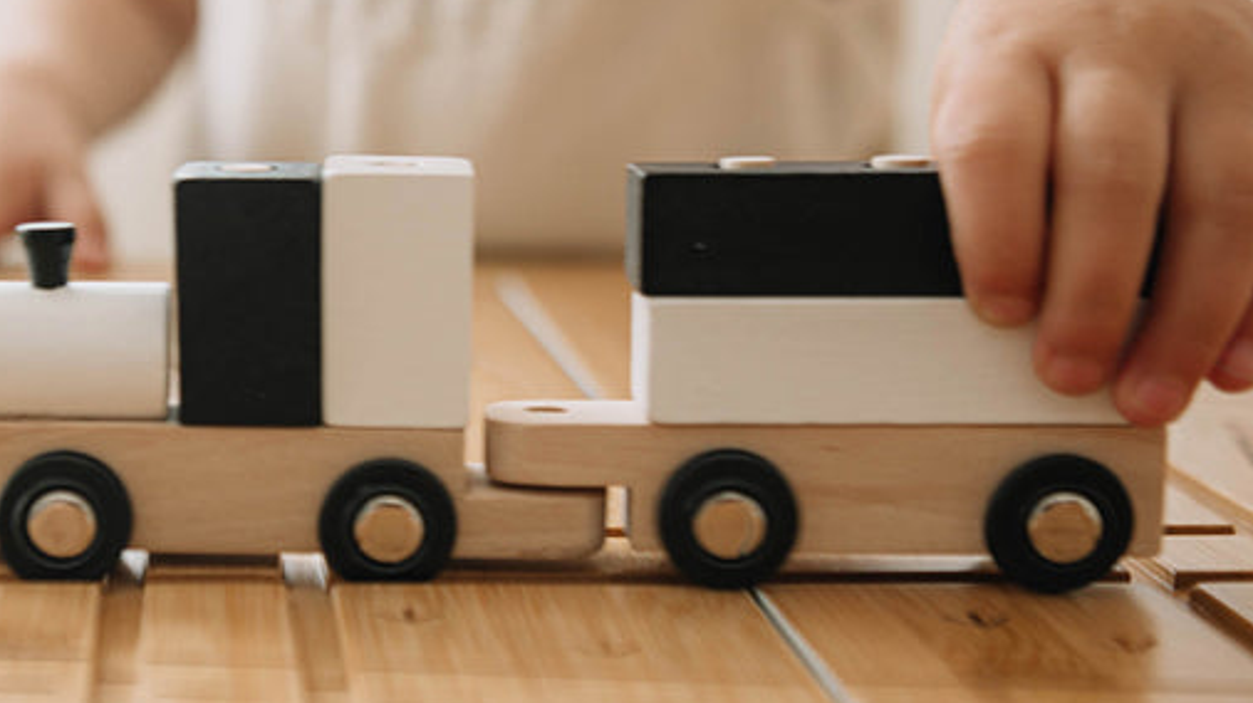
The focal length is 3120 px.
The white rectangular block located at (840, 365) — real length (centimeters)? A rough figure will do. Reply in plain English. The longest side of the white rectangular block located at (840, 365) is approximately 7 cm.
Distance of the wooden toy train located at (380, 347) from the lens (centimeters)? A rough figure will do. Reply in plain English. The estimated depth of the wooden toy train located at (380, 347) from the camera is 48 cm.
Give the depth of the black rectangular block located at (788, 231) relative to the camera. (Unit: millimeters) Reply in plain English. Relative to the camera, the black rectangular block located at (788, 231) sits at a depth of 475 mm.
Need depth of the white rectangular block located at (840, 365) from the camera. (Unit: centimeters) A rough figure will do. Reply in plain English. The camera sees the white rectangular block located at (840, 365) at a depth of 48 cm.
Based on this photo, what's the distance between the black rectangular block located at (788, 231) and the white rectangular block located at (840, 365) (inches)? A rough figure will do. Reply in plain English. The distance of the black rectangular block located at (788, 231) from the white rectangular block located at (840, 365) is about 1 in.
